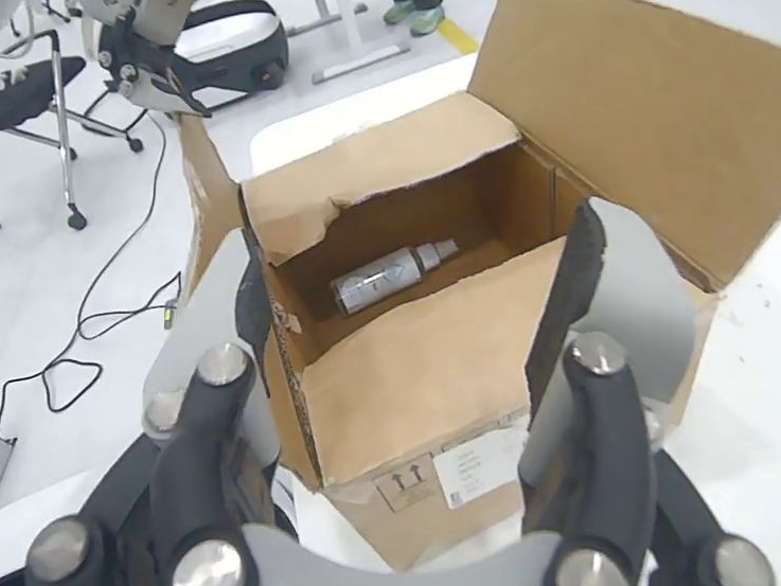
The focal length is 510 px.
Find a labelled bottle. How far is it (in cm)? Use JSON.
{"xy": [401, 269], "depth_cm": 50.7}
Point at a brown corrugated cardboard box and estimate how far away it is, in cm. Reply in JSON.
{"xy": [669, 114], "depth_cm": 29.8}
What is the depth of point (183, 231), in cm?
171.9
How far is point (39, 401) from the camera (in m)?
1.314
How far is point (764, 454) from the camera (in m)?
0.349
